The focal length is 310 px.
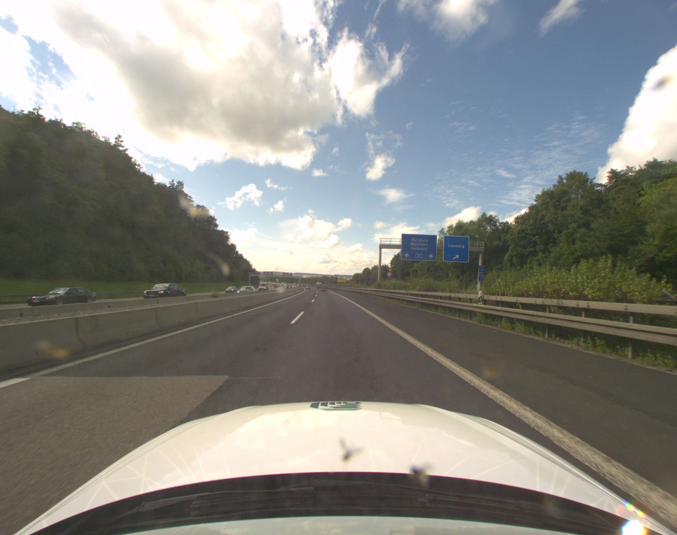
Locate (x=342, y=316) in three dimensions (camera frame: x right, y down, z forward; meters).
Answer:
(0.19, 2.46, 15.64)

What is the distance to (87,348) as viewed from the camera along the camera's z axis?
752 cm

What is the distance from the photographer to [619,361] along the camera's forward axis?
604cm

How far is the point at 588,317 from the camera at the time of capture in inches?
327

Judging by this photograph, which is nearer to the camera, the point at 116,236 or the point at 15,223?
the point at 15,223

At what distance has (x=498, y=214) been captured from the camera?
57181 mm

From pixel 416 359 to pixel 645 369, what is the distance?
12.6 ft

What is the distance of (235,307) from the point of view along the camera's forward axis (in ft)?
65.9

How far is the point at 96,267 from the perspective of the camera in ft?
186

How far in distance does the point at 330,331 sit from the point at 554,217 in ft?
122

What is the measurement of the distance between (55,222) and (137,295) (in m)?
29.5

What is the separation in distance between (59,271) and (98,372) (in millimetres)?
58325

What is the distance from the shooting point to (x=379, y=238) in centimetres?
4890

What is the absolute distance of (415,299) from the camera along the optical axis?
23.0 meters

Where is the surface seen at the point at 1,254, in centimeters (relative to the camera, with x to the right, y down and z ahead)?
(-4422, -163, 3964)

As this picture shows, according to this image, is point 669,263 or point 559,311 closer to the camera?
point 559,311

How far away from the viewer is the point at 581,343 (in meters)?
8.40

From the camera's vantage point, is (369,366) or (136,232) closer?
(369,366)

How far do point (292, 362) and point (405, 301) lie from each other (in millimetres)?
21467

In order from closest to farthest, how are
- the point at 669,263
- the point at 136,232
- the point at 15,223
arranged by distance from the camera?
the point at 669,263, the point at 15,223, the point at 136,232

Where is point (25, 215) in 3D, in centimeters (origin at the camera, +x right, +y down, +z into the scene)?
(-5498, -898, 5367)

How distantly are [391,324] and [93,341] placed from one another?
953 cm

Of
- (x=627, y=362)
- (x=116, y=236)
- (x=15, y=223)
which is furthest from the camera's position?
(x=116, y=236)
